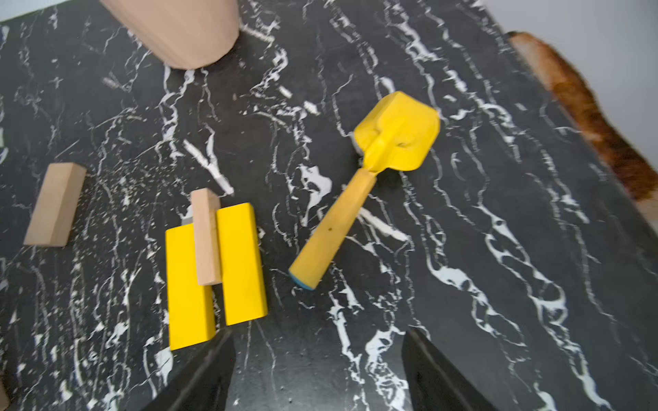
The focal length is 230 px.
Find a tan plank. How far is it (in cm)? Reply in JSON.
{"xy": [206, 238], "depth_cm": 19.1}
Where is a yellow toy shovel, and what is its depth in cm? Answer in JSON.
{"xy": [356, 199], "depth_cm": 18.8}
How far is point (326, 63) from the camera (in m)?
0.260
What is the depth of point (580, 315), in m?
0.181
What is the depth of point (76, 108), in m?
0.264
